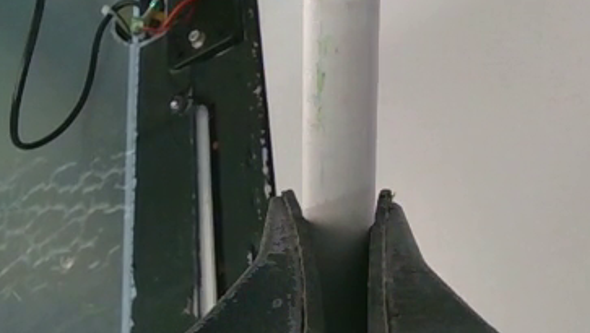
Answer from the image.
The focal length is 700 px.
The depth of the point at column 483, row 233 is 14.7 inches.
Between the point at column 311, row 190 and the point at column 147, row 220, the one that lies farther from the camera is the point at column 147, row 220.
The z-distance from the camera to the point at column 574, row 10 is 15.4 inches.
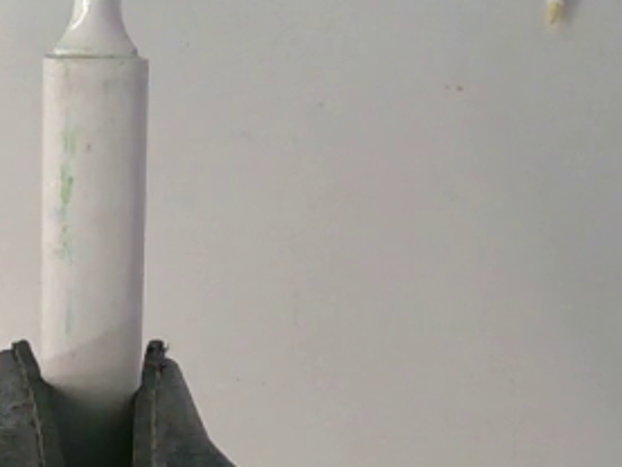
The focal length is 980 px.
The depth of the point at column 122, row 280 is 4.5 inches.
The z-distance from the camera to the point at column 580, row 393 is 12.9 inches.
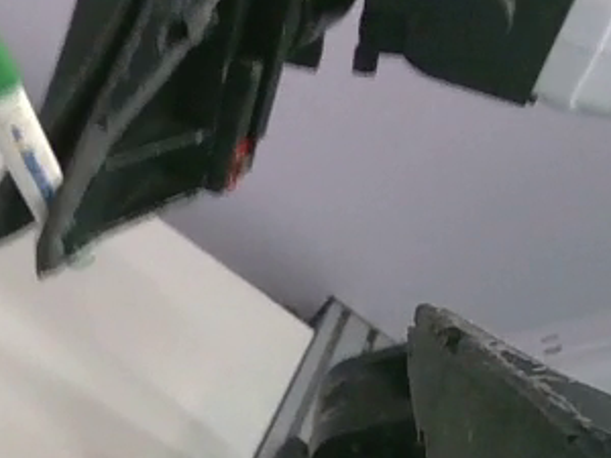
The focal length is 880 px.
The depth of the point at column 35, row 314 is 22.5 inches.
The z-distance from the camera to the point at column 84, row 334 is 23.0 inches.
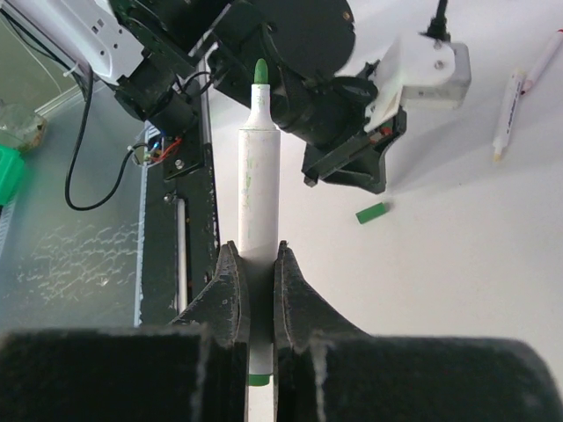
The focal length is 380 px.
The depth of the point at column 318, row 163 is 12.9 inches.
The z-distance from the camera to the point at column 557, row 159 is 13.9 inches.
